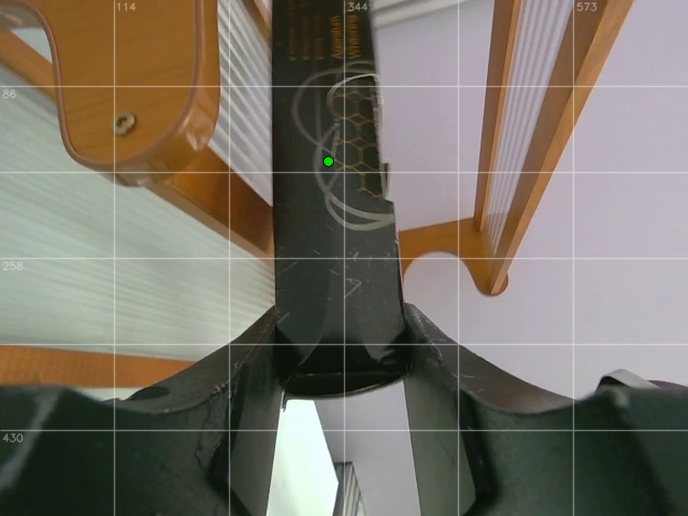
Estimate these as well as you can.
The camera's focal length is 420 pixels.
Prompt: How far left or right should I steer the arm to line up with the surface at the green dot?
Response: 4 mm left

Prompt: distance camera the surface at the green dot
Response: roughly 124 mm

